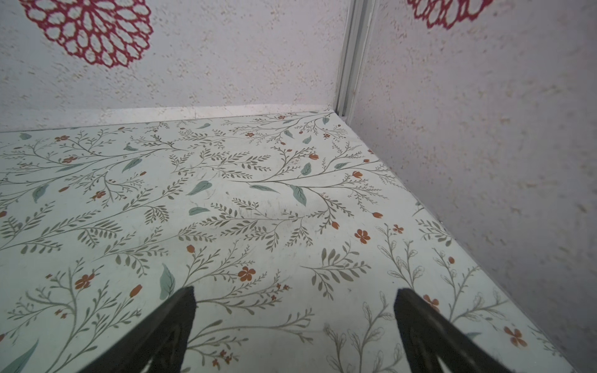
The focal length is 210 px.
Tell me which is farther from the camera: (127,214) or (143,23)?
(143,23)

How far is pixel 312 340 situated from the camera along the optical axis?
159 millimetres

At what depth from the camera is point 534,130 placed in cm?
20.6

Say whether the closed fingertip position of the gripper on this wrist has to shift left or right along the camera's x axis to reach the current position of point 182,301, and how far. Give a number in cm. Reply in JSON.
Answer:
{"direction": "left", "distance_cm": 4.6}

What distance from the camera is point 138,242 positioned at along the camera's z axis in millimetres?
211

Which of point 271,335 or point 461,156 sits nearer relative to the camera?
point 271,335

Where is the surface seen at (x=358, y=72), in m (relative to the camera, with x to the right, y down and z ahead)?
(0.136, -0.224, 0.460)

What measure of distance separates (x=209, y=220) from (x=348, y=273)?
0.159 m

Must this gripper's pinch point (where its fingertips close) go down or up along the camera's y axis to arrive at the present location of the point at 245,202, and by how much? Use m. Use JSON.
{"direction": "up", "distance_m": 0.026}

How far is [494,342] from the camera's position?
0.165 meters

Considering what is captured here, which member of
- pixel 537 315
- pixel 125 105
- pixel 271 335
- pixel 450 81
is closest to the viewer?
pixel 271 335

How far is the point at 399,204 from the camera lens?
0.890 feet

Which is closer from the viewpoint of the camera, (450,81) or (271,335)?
(271,335)

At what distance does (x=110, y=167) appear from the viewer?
29.3 cm

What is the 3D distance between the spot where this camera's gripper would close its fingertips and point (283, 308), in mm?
95

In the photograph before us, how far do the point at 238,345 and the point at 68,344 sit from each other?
0.121 meters

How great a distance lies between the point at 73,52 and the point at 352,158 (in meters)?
0.498

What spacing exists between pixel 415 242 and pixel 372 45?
14.53 inches

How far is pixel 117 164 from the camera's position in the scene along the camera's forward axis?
0.298 meters

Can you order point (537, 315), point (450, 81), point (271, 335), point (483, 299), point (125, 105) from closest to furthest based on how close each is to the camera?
point (271, 335), point (483, 299), point (537, 315), point (450, 81), point (125, 105)

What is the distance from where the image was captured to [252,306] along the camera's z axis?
0.571 ft

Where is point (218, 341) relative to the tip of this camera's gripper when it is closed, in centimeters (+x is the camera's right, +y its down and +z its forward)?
(-5.8, 6.2, 6.1)

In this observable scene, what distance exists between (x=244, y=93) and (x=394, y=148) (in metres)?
0.334

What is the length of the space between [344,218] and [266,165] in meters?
0.139

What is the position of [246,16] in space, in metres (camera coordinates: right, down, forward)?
(-0.093, -0.287, 0.385)

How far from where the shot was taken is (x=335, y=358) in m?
0.152

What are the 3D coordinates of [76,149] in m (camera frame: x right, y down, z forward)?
(-0.338, -0.045, 0.319)
